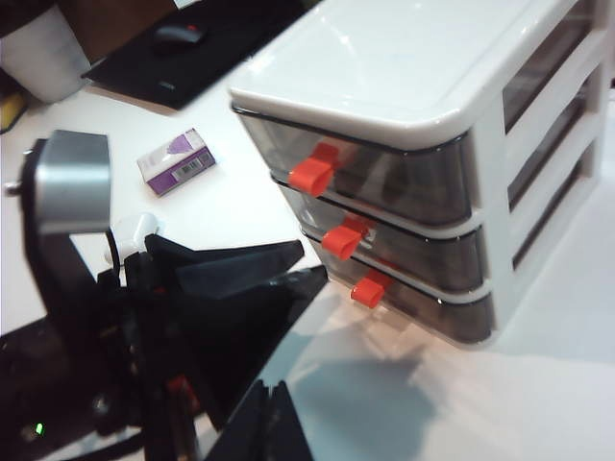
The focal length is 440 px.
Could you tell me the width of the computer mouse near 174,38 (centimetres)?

My estimate is 4.8cm.

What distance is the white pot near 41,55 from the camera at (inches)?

Somewhere near 31.3in.

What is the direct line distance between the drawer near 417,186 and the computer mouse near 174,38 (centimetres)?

Estimated: 68.1cm.

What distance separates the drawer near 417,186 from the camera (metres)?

The drawer near 417,186 sits about 0.170m away.

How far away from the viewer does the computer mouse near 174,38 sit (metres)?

It's 0.721m away.

